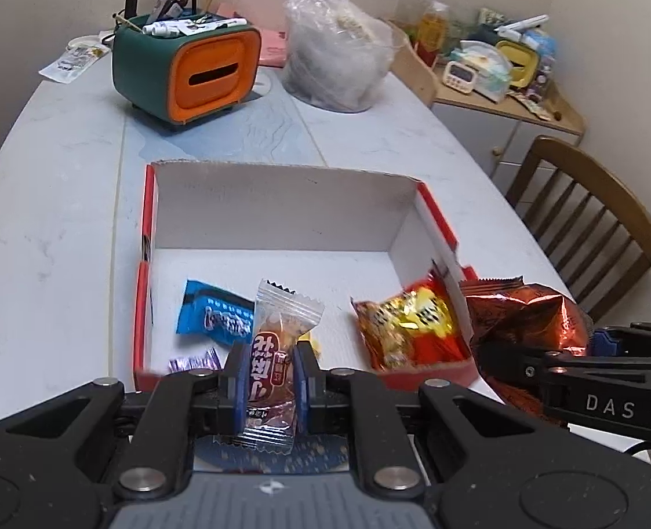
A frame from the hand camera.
Q: Next: the red cardboard box at column 151, row 232 or the green-and-orange pen holder at column 188, row 64, which is closer to the camera?
A: The red cardboard box.
Q: Between the yellow-red packet at column 408, row 325 and the wooden chair at column 588, row 215, what's closest to the camera?
A: The yellow-red packet.
Q: Is the surface at column 418, row 352 at less than 20 inches from the camera?
A: Yes.
Q: From the camera, how far is the blue packet at column 213, row 317? Round it.
A: 14 inches.
Q: Let me know the depth of the surface at column 353, row 353. Round it.
A: 16 inches.
Q: what's the real distance the surface at column 353, row 353 to the green-and-orange pen holder at column 188, row 64
Round it.
A: 16 inches.
Q: Would you say the surface at column 90, row 304 or the surface at column 254, row 22 is farther from the camera?
A: The surface at column 254, row 22.
Q: Along the viewing direction, how far away is the surface at column 279, row 170? Round it.
A: 16 inches.
